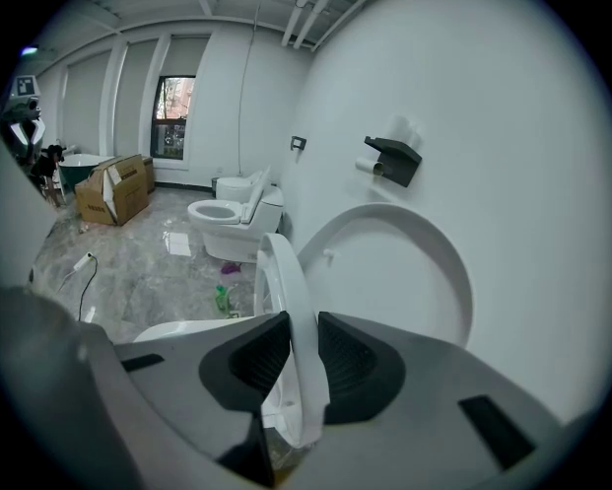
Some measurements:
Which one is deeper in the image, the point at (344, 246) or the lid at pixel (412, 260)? point at (344, 246)
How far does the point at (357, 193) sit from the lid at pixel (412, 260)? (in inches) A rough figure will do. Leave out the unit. 19
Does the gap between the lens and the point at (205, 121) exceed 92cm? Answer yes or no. Yes
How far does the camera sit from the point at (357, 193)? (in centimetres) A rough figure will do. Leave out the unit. 60
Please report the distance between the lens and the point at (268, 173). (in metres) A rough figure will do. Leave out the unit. 1.01
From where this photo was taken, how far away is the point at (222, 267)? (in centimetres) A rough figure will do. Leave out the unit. 121
